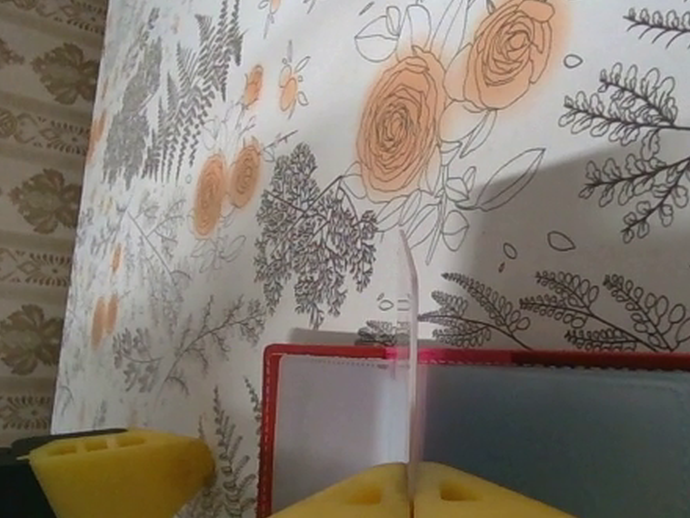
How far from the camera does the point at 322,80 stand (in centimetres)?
21.3

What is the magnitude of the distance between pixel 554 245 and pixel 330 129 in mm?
105

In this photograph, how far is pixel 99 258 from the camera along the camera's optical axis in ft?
1.610

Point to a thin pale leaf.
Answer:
(410, 339)

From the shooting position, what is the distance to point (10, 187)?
64.1 centimetres

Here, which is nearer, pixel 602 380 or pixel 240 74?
pixel 602 380

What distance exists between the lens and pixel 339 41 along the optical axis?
206 millimetres

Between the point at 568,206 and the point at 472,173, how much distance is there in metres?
0.030

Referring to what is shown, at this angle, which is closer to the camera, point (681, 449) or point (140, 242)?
point (681, 449)

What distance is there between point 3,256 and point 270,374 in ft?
1.764

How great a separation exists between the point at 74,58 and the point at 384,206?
63.3cm

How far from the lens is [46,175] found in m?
0.661

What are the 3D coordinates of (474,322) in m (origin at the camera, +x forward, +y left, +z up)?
(0.133, -0.029, -0.014)

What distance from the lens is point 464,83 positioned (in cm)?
14.8

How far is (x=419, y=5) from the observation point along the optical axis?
0.169m

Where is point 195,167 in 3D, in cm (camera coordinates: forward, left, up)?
(31.9, 7.5, 4.6)

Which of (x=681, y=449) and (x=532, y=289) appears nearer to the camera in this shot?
(x=681, y=449)

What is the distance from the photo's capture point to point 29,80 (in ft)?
2.166
